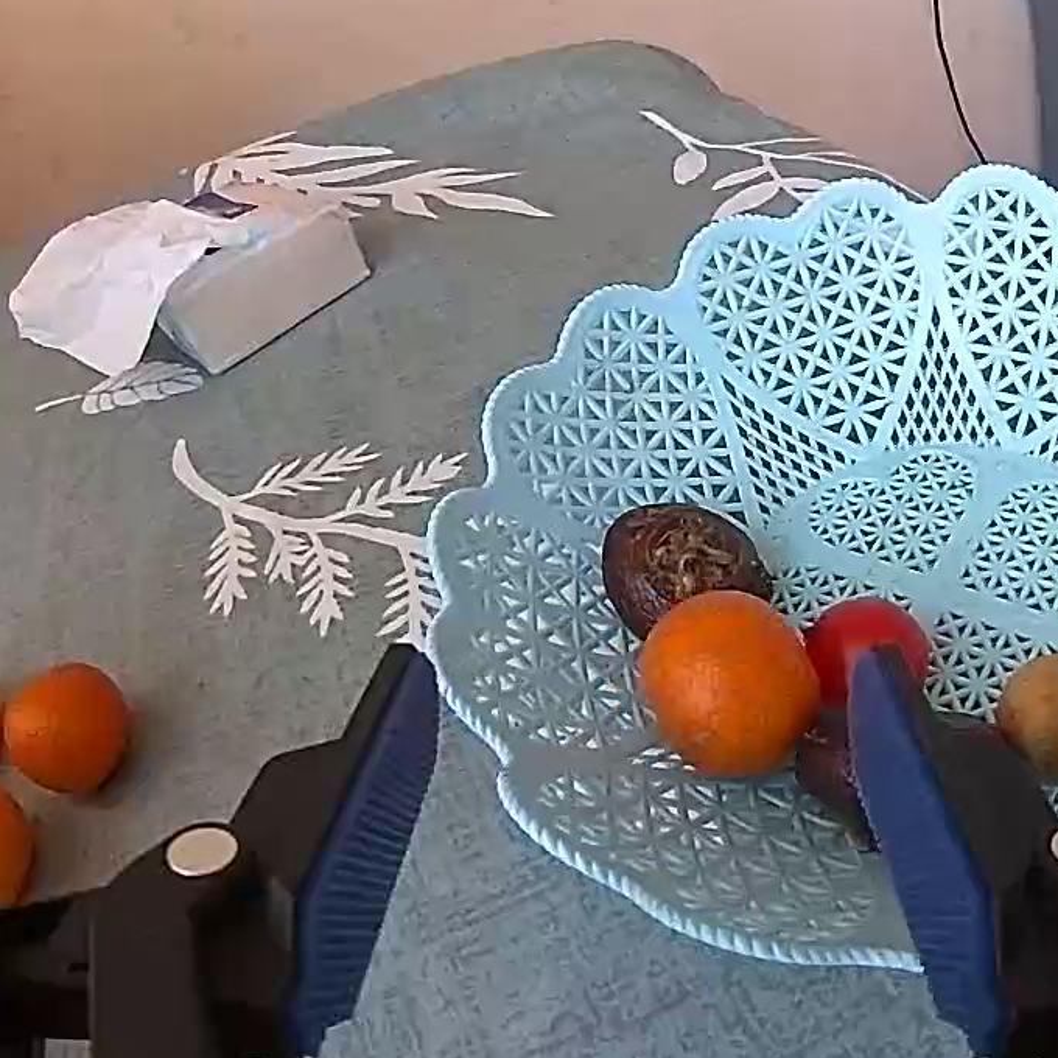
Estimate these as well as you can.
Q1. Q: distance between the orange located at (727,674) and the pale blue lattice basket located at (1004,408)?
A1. Roughly 0.13 metres in a straight line.

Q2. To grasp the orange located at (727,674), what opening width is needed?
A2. That'd be about 0.03 metres.

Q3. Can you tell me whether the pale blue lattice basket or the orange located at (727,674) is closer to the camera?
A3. the orange

